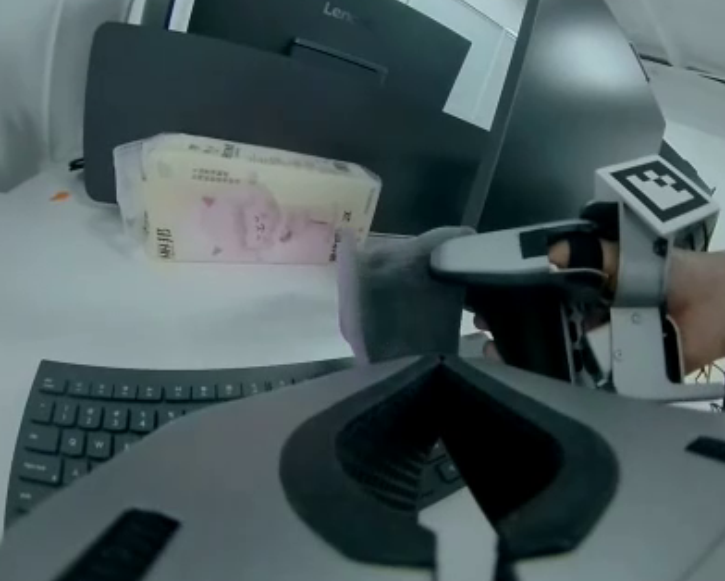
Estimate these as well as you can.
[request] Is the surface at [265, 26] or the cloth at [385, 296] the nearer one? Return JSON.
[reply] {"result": "cloth at [385, 296]"}
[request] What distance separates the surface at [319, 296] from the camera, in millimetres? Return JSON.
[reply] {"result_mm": 340}
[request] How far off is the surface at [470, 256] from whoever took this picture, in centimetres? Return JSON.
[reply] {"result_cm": 16.0}
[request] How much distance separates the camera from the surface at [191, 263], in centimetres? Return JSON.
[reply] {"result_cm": 32.7}
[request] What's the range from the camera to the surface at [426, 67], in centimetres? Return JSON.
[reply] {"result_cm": 44.3}
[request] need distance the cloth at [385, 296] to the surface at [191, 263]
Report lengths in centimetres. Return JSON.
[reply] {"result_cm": 26.2}
